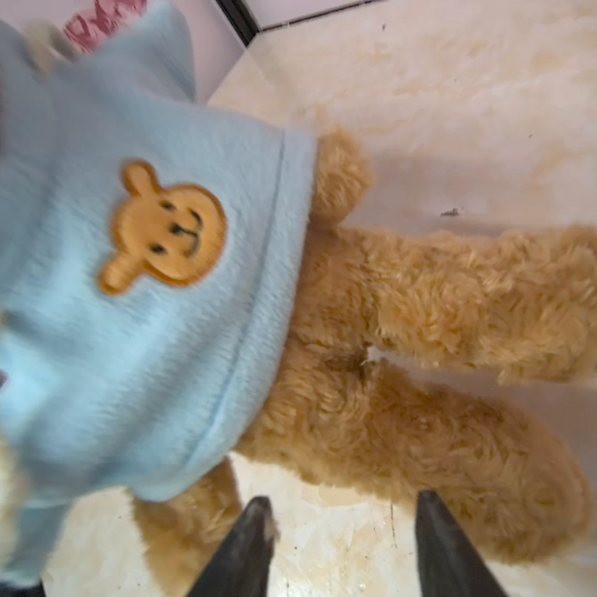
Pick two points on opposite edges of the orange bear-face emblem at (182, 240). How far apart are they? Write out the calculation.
Real size ≈ 2.8 cm
Endpoints: (112, 225), (222, 250)
Size in pixels = √((222 - 112)² + (250 - 225)²) = 113 px
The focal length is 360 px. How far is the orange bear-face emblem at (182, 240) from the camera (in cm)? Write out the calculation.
Distance = focal length · real size / size in pixels = 360 · 2.8 / 113 = 8.9 cm
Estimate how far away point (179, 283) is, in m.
0.095
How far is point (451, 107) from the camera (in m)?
0.326
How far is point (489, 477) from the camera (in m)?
0.113
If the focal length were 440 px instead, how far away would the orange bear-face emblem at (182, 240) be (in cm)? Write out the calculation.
Distance = focal length · real size / size in pixels = 440 · 2.8 / 113 = 10.9 cm
